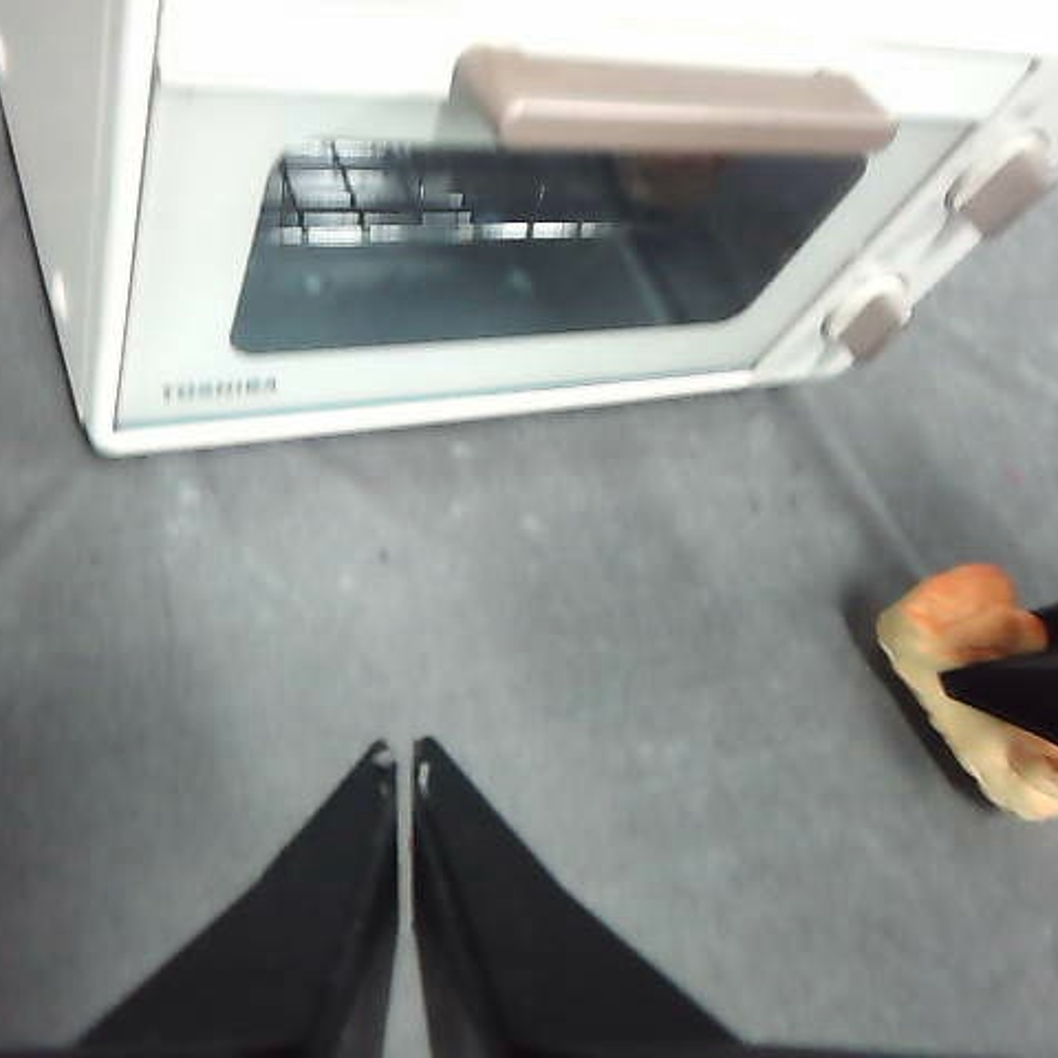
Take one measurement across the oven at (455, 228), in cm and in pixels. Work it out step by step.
Actual size ≈ 37.1 cm
Opposite edges: (31, 228), (1006, 228)
Size in pixels = 1006 − 31 = 975 px
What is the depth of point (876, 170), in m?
0.37
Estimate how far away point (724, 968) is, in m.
0.35
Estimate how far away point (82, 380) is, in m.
0.33
